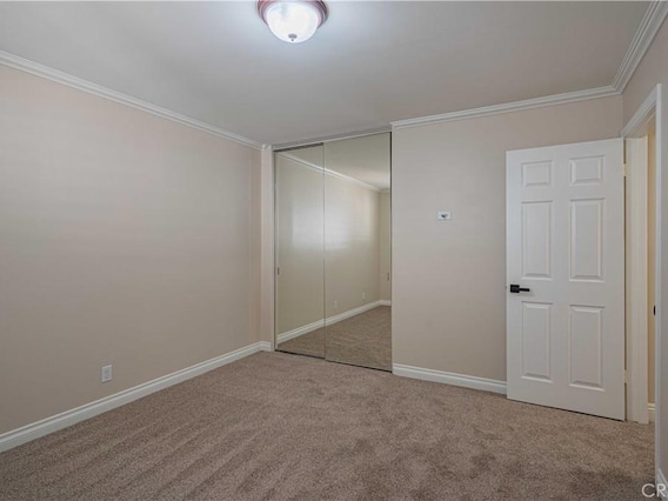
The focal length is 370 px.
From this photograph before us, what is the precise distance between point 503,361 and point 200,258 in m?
3.07

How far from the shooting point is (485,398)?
124 inches

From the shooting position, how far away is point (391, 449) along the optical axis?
235cm

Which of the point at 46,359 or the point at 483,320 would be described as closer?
the point at 46,359

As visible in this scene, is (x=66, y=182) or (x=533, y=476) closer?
(x=533, y=476)

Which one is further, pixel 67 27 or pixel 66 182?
pixel 66 182

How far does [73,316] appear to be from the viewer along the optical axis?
2.79 m

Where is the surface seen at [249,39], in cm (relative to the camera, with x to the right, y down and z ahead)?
(-50, -126, 222)

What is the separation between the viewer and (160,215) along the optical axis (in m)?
3.43

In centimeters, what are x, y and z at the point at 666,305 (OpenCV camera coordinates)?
(169, 28, 185)

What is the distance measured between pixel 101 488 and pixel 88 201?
77.6 inches

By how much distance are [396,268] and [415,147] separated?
122cm

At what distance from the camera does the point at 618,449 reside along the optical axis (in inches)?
91.5

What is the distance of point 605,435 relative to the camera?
250cm

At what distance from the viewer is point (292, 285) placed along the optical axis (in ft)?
15.5

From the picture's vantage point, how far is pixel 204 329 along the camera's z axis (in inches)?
153

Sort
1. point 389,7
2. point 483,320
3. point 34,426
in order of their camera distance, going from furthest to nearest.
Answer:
point 483,320
point 34,426
point 389,7

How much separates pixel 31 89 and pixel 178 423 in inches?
100

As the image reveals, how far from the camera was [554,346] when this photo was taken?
9.62ft

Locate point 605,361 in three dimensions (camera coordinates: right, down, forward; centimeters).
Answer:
(206, 84, 276)

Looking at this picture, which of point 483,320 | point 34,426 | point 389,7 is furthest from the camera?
point 483,320

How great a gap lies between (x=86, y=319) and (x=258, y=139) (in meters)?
2.56

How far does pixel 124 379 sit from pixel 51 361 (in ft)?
1.95
